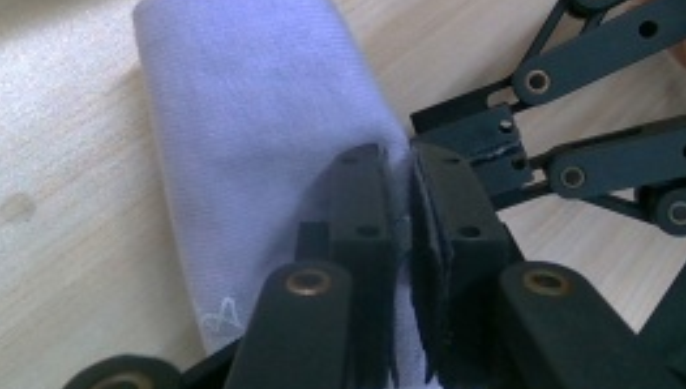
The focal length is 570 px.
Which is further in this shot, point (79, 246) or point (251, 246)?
point (79, 246)

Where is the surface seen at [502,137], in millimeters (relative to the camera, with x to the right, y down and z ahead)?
(35, -13, 124)

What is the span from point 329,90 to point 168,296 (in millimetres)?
68

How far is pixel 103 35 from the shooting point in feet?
0.402

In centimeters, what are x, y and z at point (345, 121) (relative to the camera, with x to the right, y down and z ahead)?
(0.0, -1.2, 8.9)

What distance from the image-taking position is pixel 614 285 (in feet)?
0.639

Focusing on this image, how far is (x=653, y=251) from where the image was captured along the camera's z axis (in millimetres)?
206

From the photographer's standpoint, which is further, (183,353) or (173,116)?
(183,353)

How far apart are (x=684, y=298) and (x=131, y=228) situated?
28.9 centimetres

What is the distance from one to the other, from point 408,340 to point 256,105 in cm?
4.3

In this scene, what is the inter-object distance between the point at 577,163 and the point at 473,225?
0.185 feet

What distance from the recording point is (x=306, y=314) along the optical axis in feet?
0.205

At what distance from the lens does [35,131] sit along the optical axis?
4.58 inches

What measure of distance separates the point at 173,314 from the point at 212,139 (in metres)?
0.059

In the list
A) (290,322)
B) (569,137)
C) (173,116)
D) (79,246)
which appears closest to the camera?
(290,322)

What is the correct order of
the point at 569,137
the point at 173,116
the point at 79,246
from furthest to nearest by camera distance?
the point at 569,137 > the point at 79,246 > the point at 173,116

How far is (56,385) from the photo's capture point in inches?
4.63

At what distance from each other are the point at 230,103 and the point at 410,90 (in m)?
0.085

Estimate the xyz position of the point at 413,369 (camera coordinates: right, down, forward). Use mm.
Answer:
(11, 27, 90)

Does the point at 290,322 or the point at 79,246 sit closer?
the point at 290,322

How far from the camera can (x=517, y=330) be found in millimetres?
63

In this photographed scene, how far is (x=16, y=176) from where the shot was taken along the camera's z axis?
11.5 cm

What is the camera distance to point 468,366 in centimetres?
7.4
